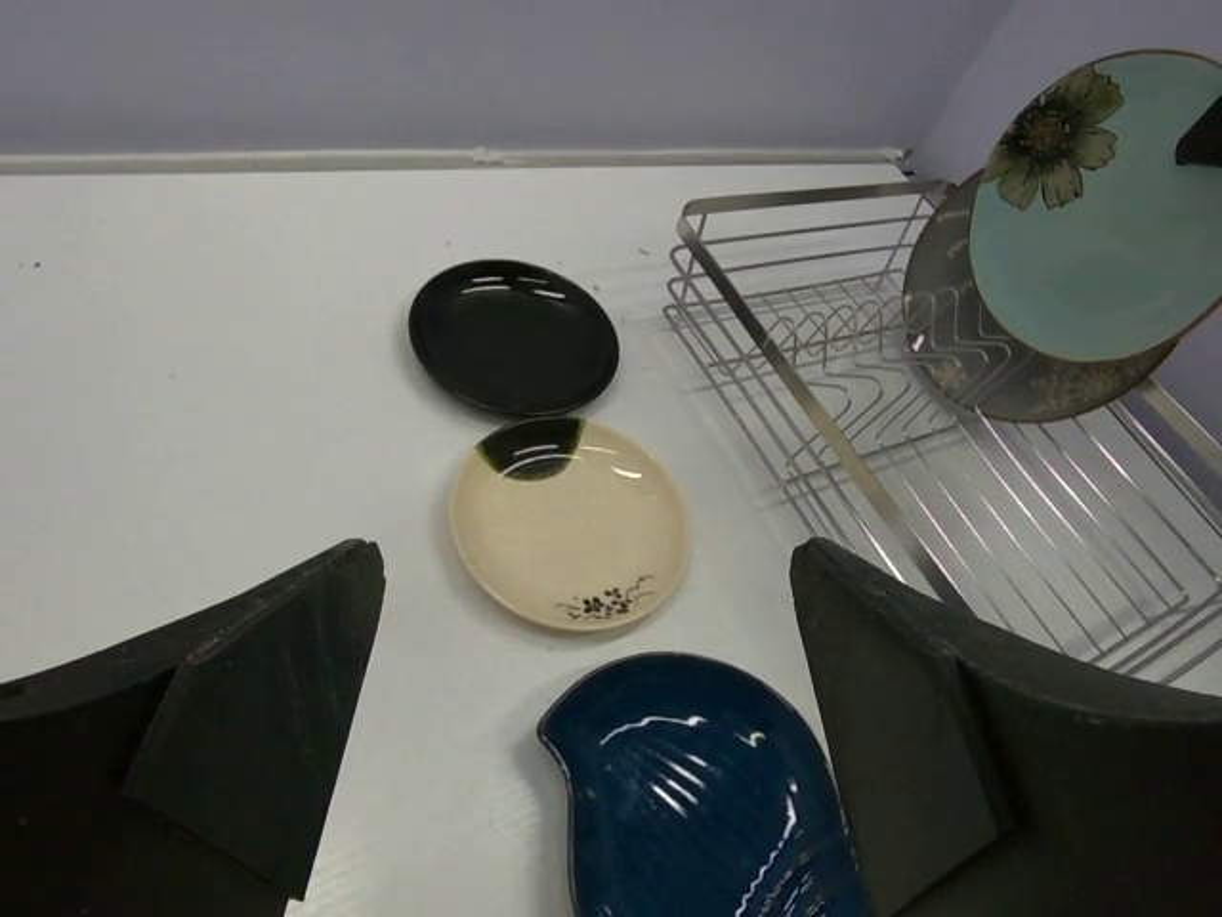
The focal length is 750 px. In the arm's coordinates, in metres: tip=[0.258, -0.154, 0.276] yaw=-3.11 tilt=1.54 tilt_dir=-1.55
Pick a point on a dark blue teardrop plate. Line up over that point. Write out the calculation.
Dark blue teardrop plate: pixel (701, 793)
Where the gripper would land: (460, 829)
Gap right in the picture ≈ 0.119 m
Gap up in the picture ≈ 0.019 m
Picture right, in the arm's axes = (cos(yaw), sin(yaw)) = (cos(-3.11), sin(-3.11)) = (-1.000, -0.032)
Picture up, in the arm's axes = (-sin(yaw), cos(yaw)) = (0.032, -1.000)
Move = gap right × picture right + gap up × picture up = 0.119 × (-1.000, -0.032) + 0.019 × (0.032, -1.000) = (-0.118, -0.023) m
New position = tip + move = (0.258, -0.154) + (-0.118, -0.023) = (0.140, -0.177) m
Distance to move = √((-0.118)² + (-0.023)²) = 0.120 m
Lined up to begin with (within 0.02 m)? 0.120 ≥ 0.02, so no
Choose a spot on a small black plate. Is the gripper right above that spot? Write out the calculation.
Small black plate: pixel (506, 333)
Where the gripper would land: (460, 829)
Gap right in the picture ≈ -0.007 m (as if seen from straight overhead; perspective puts the point's pixel right of the landing spot)
Gap up in the picture ≈ 0.330 m
Picture right, in the arm's axes = (cos(yaw), sin(yaw)) = (cos(-3.11), sin(-3.11)) = (-1.000, -0.032)
Picture up, in the arm's axes = (-sin(yaw), cos(yaw)) = (0.032, -1.000)
Move = gap right × picture right + gap up × picture up = -0.007 × (-1.000, -0.032) + 0.330 × (0.032, -1.000) = (0.018, -0.330) m
New position = tip + move = (0.258, -0.154) + (0.018, -0.330) = (0.276, -0.484) m
Distance to move = √(0.018² + (-0.330)²) = 0.330 m
Lined up (within 0.02 m)? 0.330 ≥ 0.02, so no
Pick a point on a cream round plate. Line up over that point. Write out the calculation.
Cream round plate: pixel (569, 526)
Where the gripper would land: (460, 829)
Gap right in the picture ≈ 0.047 m
Gap up in the picture ≈ 0.179 m
Picture right, in the arm's axes = (cos(yaw), sin(yaw)) = (cos(-3.11), sin(-3.11)) = (-1.000, -0.032)
Picture up, in the arm's axes = (-sin(yaw), cos(yaw)) = (0.032, -1.000)
Move = gap right × picture right + gap up × picture up = 0.047 × (-1.000, -0.032) + 0.179 × (0.032, -1.000) = (-0.041, -0.181) m
New position = tip + move = (0.258, -0.154) + (-0.041, -0.181) = (0.217, -0.335) m
Distance to move = √((-0.041)² + (-0.181)²) = 0.186 m
Lined up to begin with (within 0.02 m)? 0.186 ≥ 0.02, so no
